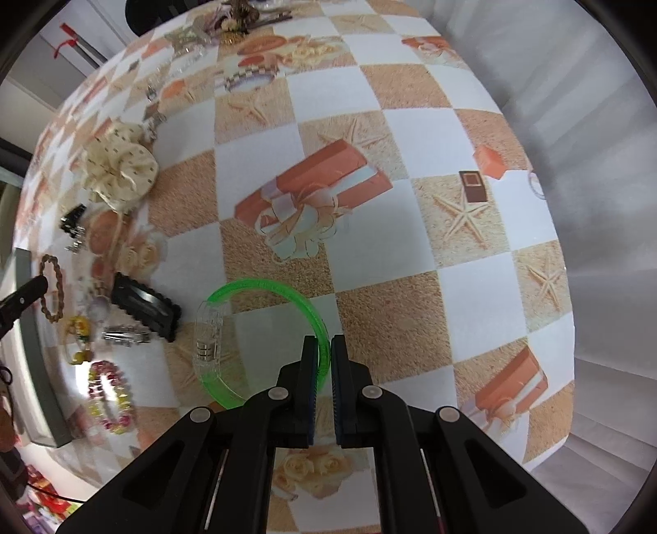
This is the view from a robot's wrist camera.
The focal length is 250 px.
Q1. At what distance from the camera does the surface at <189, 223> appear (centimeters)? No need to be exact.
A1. 16 cm

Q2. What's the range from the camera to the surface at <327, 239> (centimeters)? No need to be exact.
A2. 16 cm

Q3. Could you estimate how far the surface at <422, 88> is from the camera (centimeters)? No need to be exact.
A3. 16 cm

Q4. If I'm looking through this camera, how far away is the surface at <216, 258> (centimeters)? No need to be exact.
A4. 16 cm

